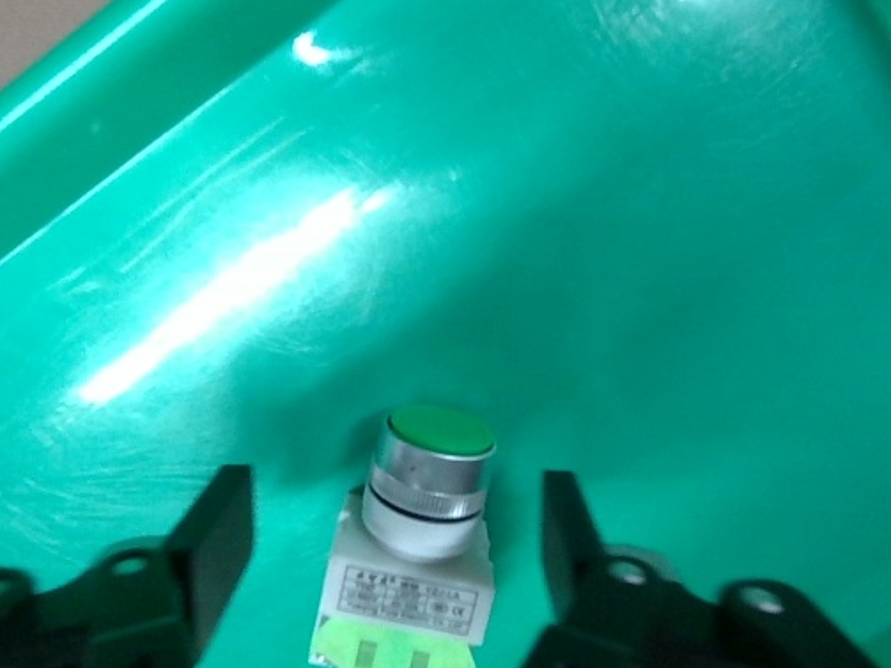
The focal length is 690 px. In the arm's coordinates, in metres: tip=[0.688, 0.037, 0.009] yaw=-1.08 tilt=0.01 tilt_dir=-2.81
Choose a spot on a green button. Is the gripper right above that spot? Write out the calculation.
Green button: at (431, 427)
Where the gripper would land: (396, 526)
Gap right in the image ≈ 0.010 m
Gap up in the image ≈ 0.027 m
Image right, in the arm's axes = (cos(yaw), sin(yaw)) = (cos(-1.08), sin(-1.08)) = (0.471, -0.882)
Image up, in the arm's axes = (-sin(yaw), cos(yaw)) = (0.882, 0.471)
Move = gap right × image right + gap up × image up = 0.010 × (0.471, -0.882) + 0.027 × (0.882, 0.471) = (0.029, 0.004) m
Target = tip + move = (0.688, 0.037) + (0.029, 0.004) = (0.717, 0.041) m
Length of the move = √(0.029² + 0.004²) = 0.029 m
Lined up (within 0.02 m)? 0.029 ≥ 0.02, so no
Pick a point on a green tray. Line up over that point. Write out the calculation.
Green tray: at (585, 139)
Where the gripper would land: (396, 526)
Gap right in the image ≈ 0.047 m
Gap up in the image ≈ 0.092 m
Image right, in the arm's axes = (cos(yaw), sin(yaw)) = (cos(-1.08), sin(-1.08)) = (0.471, -0.882)
Image up, in the arm's axes = (-sin(yaw), cos(yaw)) = (0.882, 0.471)
Move = gap right × image right + gap up × image up = 0.047 × (0.471, -0.882) + 0.092 × (0.882, 0.471) = (0.103, 0.002) m
Target = tip + move = (0.688, 0.037) + (0.103, 0.002) = (0.791, 0.039) m
Length of the move = √(0.103² + 0.002²) = 0.103 m
Lined up already (within 0.02 m)? 0.103 ≥ 0.02, so no
